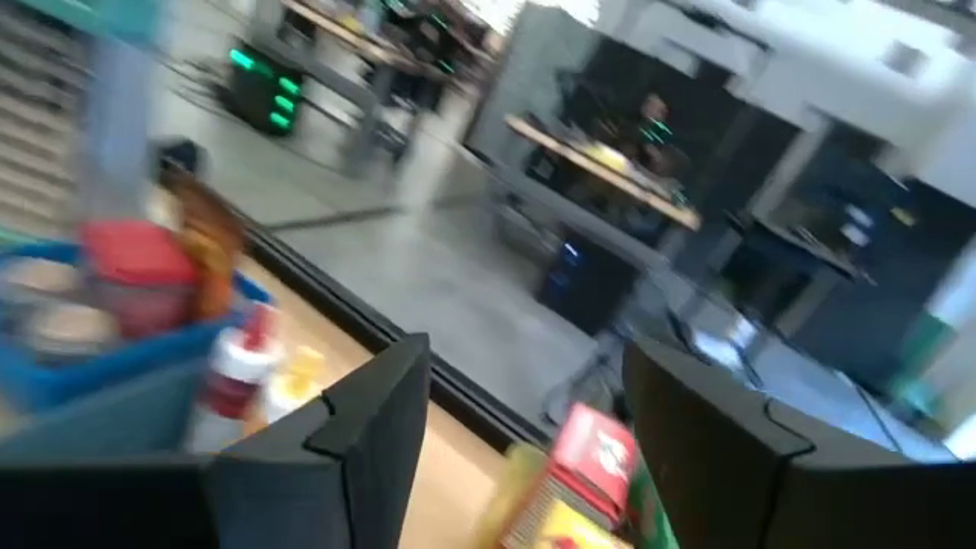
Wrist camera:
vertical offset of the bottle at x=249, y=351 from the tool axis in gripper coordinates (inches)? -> 2.9 down
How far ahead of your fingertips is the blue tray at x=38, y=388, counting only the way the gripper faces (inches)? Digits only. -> 4.4
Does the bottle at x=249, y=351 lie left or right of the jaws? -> left
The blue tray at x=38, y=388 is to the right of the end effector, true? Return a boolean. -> False
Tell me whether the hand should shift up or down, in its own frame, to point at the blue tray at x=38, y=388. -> down
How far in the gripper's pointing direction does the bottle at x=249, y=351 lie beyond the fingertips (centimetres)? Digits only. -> 13.0
